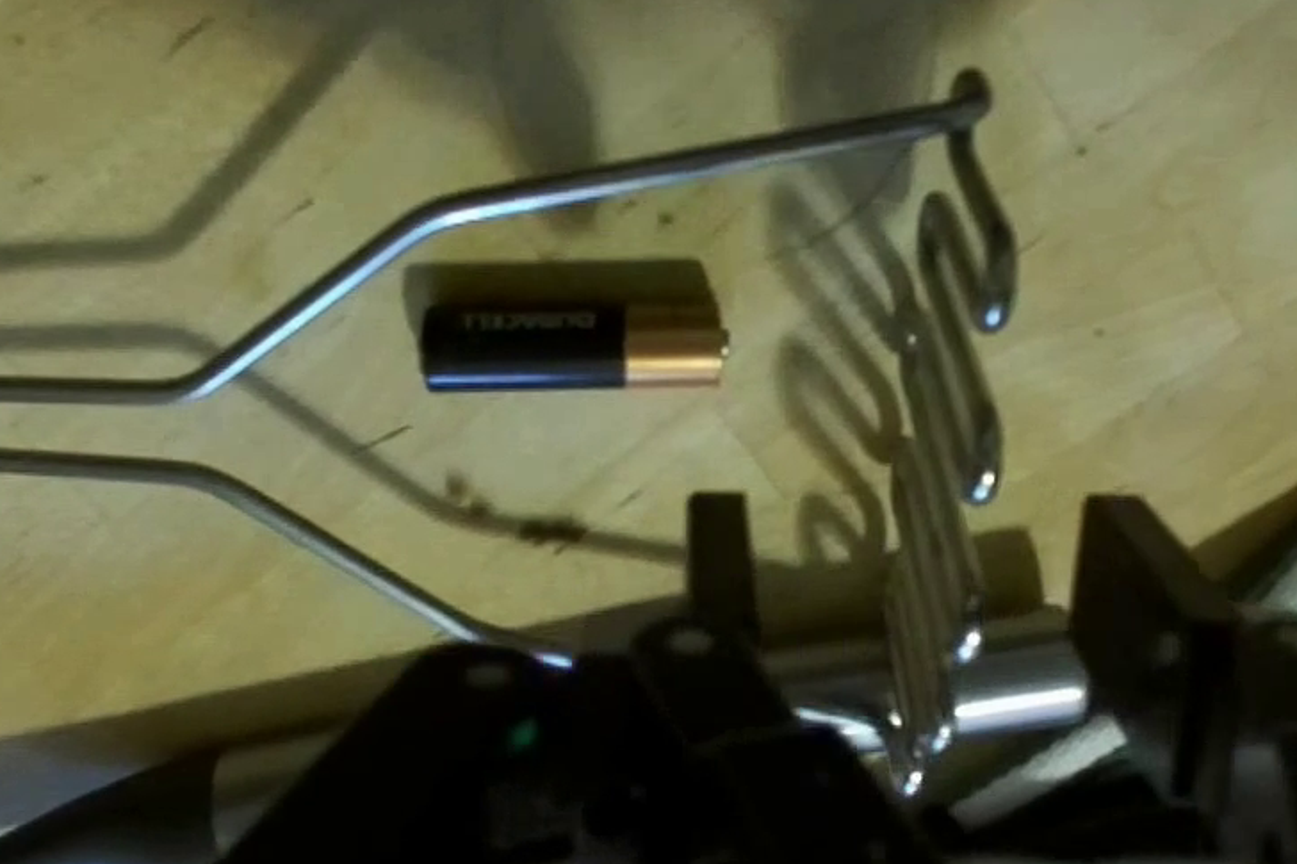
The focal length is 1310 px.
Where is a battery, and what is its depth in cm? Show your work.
Pixel: (494, 344)
Opposite edges: (421, 347), (725, 347)
Apparent size = 725 - 421 = 304 px
Physical size ≈ 4.8 cm
Distance from the camera = focal length * physical size / apparent size = 1310 * 4.8 / 304 = 20.7 cm
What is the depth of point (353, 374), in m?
0.219
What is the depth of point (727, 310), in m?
0.219
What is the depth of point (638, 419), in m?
0.226
